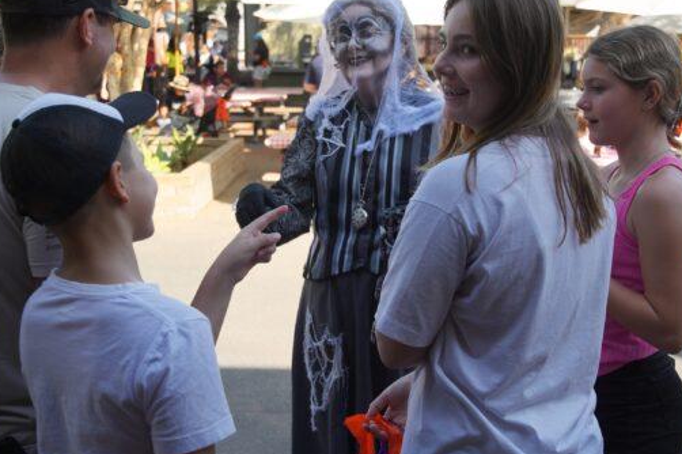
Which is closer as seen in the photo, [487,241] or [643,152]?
[487,241]

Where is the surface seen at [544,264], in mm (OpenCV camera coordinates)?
(363, 67, 1900)

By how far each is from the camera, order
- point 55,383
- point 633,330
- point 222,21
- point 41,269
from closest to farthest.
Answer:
point 55,383, point 41,269, point 633,330, point 222,21

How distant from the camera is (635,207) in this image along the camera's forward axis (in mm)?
2622

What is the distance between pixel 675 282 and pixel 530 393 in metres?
0.81

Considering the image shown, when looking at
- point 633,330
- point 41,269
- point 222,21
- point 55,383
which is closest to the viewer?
point 55,383

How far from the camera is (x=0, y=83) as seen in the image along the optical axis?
2.35 m

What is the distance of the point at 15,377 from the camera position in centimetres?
231

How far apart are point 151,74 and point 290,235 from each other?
19.9 m

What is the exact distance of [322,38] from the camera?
383 cm

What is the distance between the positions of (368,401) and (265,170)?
1138 centimetres

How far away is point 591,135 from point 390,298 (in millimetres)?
1095

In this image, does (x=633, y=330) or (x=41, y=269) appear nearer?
(x=41, y=269)

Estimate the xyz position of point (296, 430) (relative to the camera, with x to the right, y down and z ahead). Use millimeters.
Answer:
(-150, 689, 3599)

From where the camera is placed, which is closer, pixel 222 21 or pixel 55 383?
pixel 55 383

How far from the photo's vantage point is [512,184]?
1892 mm

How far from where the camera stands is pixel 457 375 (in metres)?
1.93

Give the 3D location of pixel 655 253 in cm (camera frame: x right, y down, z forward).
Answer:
(76, 6, 257)

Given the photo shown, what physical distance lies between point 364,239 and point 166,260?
6.04 meters

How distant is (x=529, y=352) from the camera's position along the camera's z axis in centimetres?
192

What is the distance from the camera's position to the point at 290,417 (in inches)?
217

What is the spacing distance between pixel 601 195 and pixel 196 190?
951 centimetres

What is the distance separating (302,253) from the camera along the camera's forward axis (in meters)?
9.66
